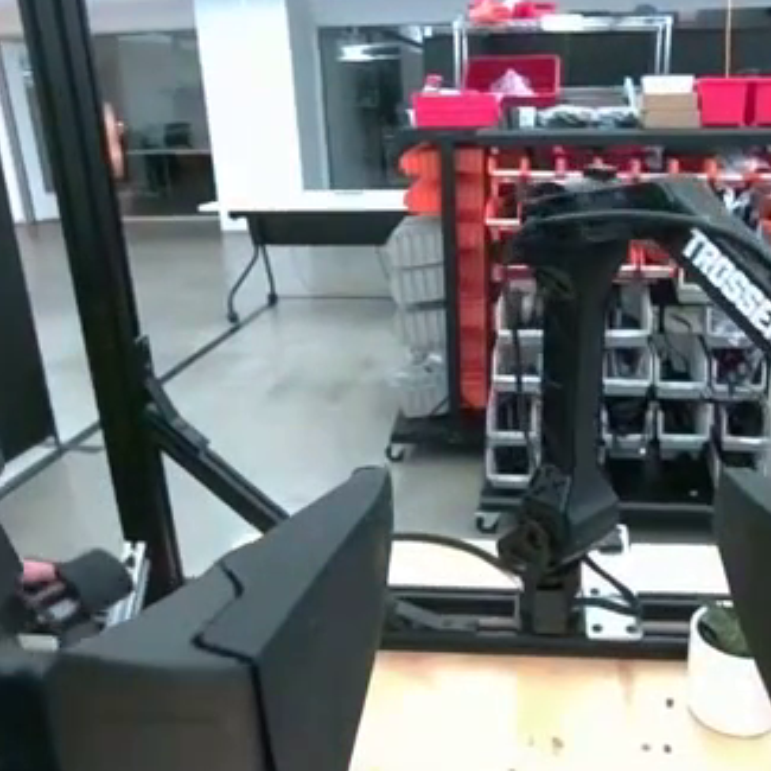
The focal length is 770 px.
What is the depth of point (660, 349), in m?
2.300
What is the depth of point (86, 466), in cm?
288.9
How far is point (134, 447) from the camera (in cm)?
64.8
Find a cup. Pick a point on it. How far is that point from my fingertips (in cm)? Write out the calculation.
Where the fingertips would meet: pixel (556, 498), depth ≈ 10.9 cm
Cup: pixel (734, 672), depth ≈ 58.0 cm
Forward = object depth − fingertip depth = 58.0 − 10.9 = 47.1 cm
Right of the fingertips ≈ 18.1 cm
Down from the fingertips ≈ 21.3 cm
Straight-line distance = √(forward² + right² + down²) = √(47.1² + 18.1² + 21.3²) = 54.8 cm
